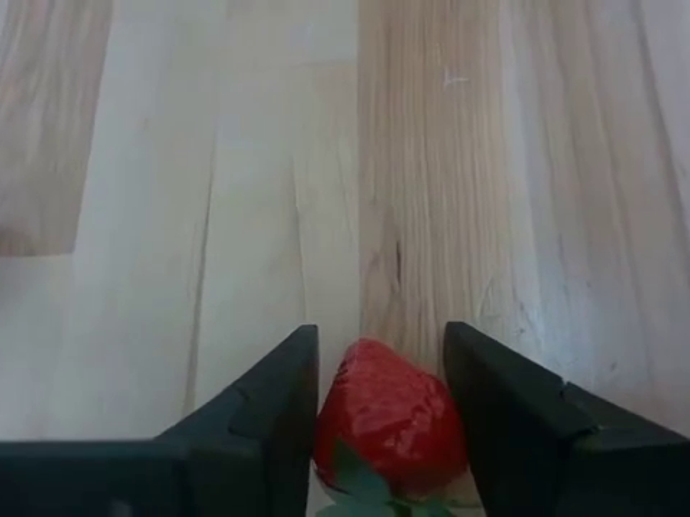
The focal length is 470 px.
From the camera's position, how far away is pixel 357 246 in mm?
124

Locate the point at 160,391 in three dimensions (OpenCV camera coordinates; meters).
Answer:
(-0.049, 0.035, 0.124)

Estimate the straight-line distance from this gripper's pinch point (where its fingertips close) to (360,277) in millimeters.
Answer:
19

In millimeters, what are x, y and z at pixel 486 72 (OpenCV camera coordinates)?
(39, -52, 130)

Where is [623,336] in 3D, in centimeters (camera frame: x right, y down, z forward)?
(6.3, 1.8, 10.7)

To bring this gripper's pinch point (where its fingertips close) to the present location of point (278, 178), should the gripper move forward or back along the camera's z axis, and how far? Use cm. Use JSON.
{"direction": "forward", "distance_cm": 2.4}

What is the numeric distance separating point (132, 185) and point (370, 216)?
2.93 inches

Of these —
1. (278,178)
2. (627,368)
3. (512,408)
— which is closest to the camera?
(512,408)

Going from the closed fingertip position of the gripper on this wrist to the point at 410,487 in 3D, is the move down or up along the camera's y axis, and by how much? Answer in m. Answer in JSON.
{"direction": "down", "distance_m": 0.023}

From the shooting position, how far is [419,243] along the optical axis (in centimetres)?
12.1

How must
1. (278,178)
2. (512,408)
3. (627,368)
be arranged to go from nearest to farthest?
(512,408) < (627,368) < (278,178)

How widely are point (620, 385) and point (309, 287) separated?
2.99 inches

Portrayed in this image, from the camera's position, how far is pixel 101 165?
146mm

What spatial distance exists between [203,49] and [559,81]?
0.108m

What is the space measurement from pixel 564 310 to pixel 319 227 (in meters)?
0.064

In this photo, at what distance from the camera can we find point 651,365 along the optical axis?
0.342 feet

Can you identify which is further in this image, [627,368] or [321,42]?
[321,42]

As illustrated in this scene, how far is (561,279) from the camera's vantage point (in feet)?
0.369

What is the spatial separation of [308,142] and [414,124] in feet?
0.100

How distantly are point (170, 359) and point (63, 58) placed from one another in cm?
11.6

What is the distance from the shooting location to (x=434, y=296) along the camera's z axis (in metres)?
0.117

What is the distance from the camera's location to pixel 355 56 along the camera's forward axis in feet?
0.457

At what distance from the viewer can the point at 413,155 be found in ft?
0.419

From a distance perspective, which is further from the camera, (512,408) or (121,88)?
(121,88)

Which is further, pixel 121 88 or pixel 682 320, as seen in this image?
pixel 121 88

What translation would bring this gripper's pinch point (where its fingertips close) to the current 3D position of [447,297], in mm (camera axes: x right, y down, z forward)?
(16, -9, 7)

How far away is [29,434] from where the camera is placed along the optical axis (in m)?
0.127
